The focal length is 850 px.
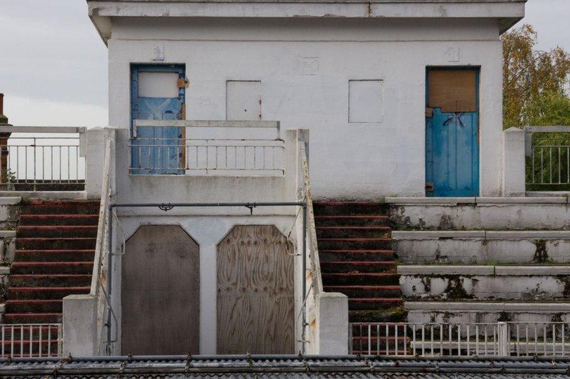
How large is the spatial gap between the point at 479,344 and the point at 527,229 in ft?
10.6

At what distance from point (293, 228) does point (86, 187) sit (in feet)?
12.4

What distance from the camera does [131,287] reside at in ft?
47.4

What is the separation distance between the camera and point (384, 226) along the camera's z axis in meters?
14.8

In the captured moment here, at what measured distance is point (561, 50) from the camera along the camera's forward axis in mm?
36120

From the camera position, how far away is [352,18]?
57.8ft

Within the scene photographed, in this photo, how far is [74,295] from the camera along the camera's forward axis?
1225 centimetres

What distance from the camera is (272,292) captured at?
14605 millimetres

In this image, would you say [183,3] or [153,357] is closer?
[153,357]

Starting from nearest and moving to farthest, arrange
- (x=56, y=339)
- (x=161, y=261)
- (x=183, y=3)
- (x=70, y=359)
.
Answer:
(x=70, y=359), (x=56, y=339), (x=161, y=261), (x=183, y=3)

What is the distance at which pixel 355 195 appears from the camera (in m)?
17.7

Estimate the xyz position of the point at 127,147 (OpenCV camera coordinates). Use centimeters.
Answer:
(-274, -73, 1478)

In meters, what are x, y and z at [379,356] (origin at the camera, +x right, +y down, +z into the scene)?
(0.88, 1.57, 7.97)

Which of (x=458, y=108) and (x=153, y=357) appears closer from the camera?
(x=153, y=357)

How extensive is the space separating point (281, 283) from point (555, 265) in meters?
4.65

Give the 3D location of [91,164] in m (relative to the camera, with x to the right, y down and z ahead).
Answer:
(-3.39, -0.44, 14.93)

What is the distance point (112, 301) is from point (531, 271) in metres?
6.83

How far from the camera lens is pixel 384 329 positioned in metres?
12.8

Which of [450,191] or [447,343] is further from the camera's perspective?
[450,191]

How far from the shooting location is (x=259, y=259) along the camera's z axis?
14708 mm

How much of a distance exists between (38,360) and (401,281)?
706 centimetres

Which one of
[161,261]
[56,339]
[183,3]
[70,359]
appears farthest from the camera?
[183,3]

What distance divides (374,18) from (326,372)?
37.9ft
